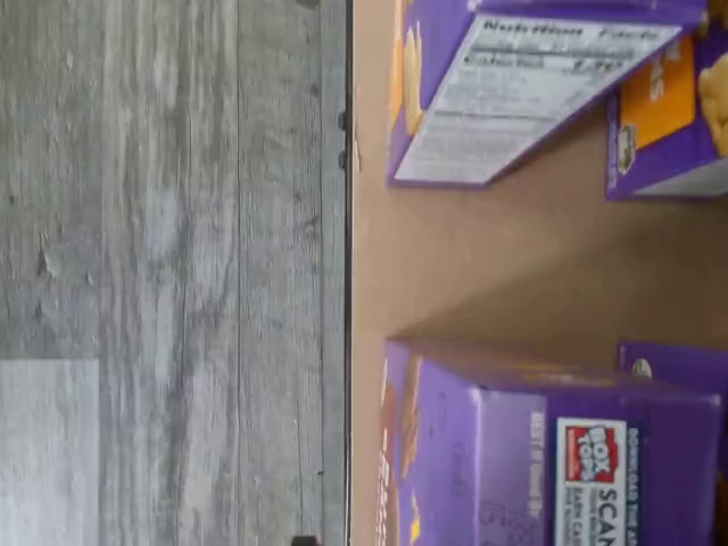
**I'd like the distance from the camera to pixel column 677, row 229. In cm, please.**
33.0

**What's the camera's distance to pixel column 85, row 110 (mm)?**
386

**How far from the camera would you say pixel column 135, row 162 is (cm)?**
38.7

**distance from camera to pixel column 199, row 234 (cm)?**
38.9

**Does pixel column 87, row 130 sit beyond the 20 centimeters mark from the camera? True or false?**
True

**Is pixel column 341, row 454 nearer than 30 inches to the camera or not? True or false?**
True

